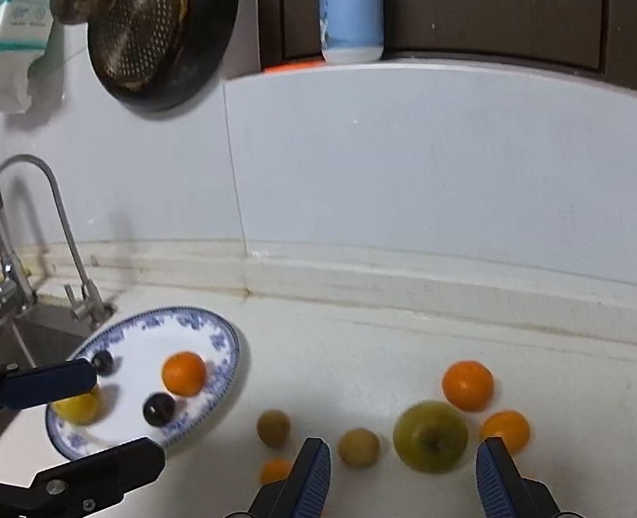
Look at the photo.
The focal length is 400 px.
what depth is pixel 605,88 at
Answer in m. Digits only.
0.250
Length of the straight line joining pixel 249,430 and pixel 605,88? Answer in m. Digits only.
0.405
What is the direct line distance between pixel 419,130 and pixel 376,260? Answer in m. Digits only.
0.142
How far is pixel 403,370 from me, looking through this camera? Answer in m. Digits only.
0.327
